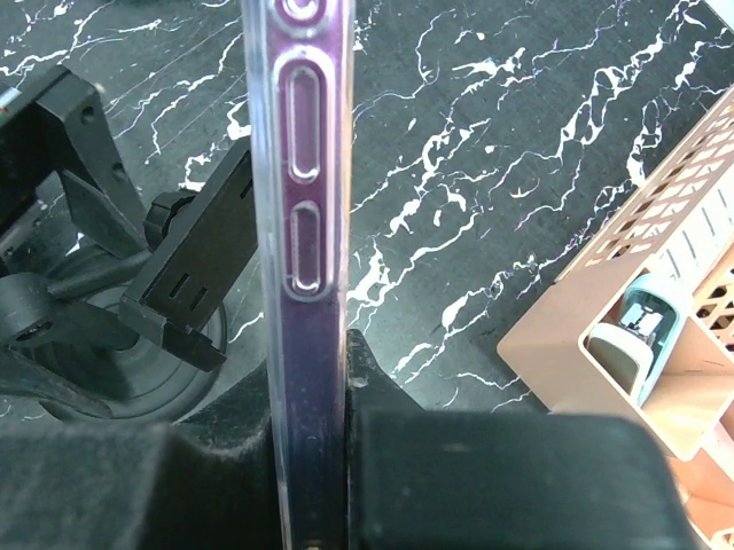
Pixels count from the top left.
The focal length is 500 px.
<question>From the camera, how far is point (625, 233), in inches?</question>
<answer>13.1</answer>
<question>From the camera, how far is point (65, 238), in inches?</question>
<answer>11.2</answer>
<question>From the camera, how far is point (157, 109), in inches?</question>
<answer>12.3</answer>
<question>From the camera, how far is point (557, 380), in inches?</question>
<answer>11.6</answer>
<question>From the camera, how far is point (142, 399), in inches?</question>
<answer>10.8</answer>
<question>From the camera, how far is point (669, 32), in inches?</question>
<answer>16.6</answer>
